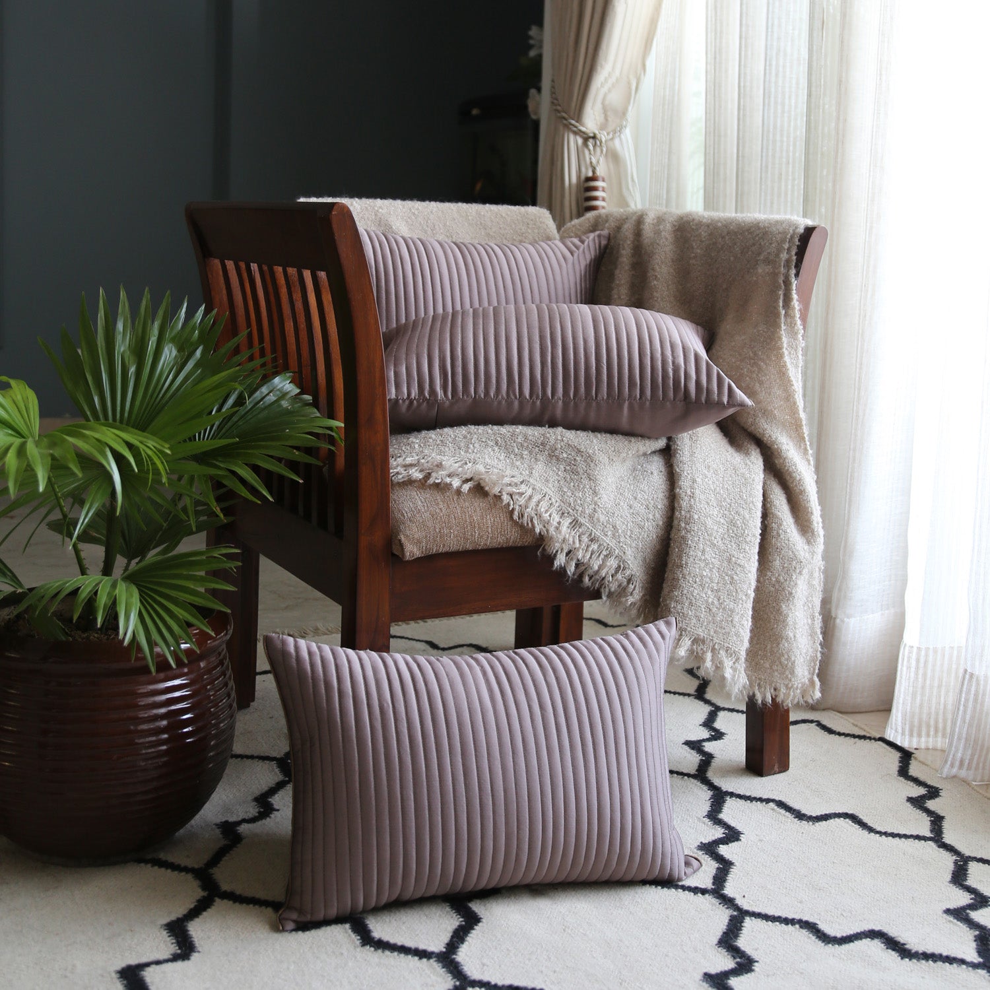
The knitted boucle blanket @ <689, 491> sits 236 cm from the camera.
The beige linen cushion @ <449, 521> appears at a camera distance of 219 cm.
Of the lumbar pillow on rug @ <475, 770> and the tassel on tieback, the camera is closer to the lumbar pillow on rug.
